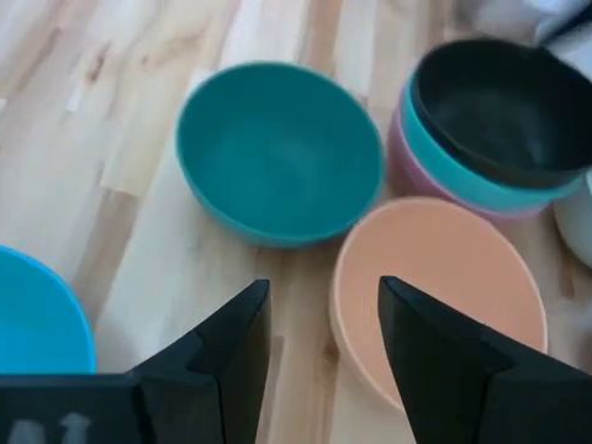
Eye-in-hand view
Is the distance from the camera to the black bowl @ <509, 105> greater than the distance to the spot at <202, 172>? Reply YES or NO. YES
Is the spot at <297, 178> further away from the camera than the turquoise bowl @ <431, 156>? Reply YES or NO. YES
What distance is the spot at <301, 315> from the camera at? Round it. 31 cm
